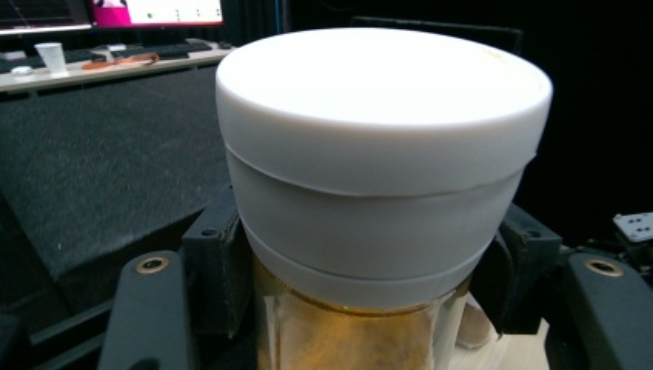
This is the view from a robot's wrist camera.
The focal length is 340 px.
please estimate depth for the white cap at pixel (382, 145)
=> Depth: 4.6 centimetres.
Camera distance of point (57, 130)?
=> I'd say 15.6 centimetres.
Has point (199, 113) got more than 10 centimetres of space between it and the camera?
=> Yes.
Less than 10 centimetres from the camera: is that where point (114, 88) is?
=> No.
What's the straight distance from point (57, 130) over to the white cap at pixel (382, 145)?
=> I'd say 17.5 centimetres.
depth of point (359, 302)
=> It's about 6.4 centimetres away.
